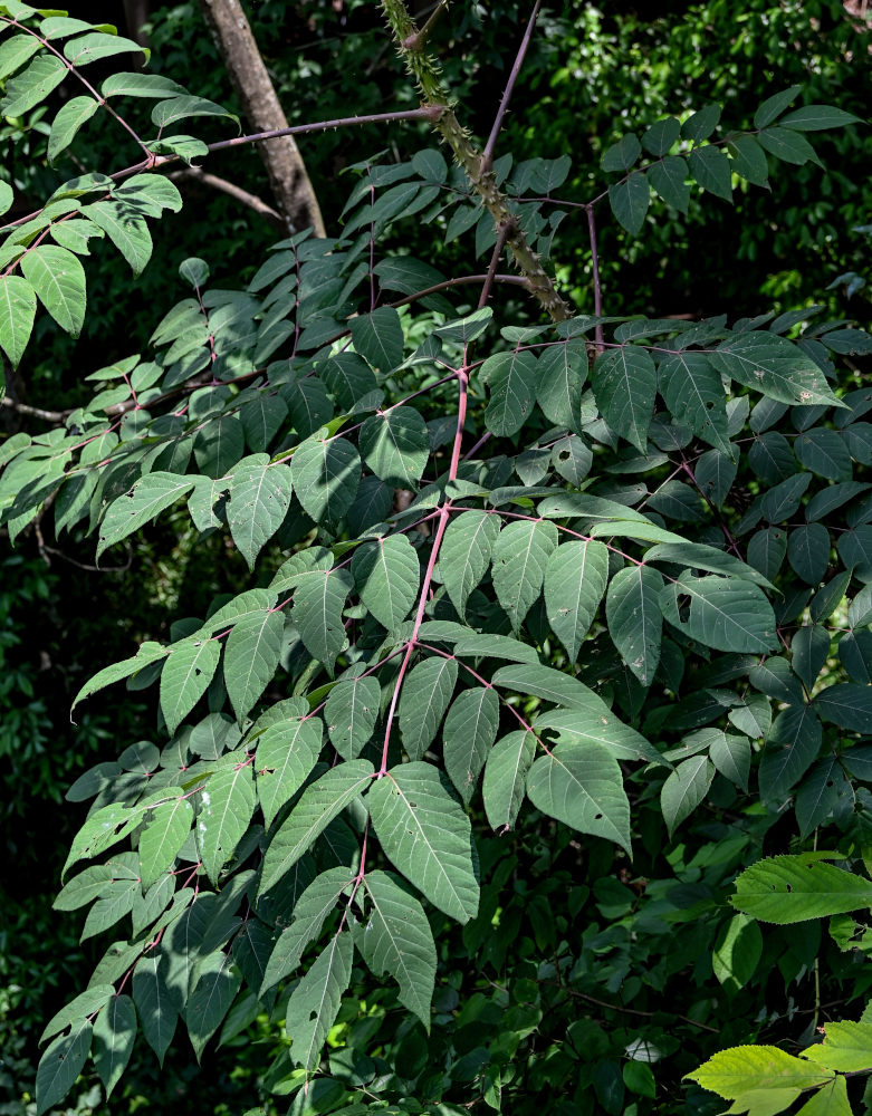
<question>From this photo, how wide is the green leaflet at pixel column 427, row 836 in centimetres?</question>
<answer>Close to 5.0 centimeters.</answer>
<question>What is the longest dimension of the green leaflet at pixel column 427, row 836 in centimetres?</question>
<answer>My estimate is 9.5 centimeters.</answer>
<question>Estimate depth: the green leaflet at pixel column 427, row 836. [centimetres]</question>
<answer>Maybe 86.9 centimeters.</answer>
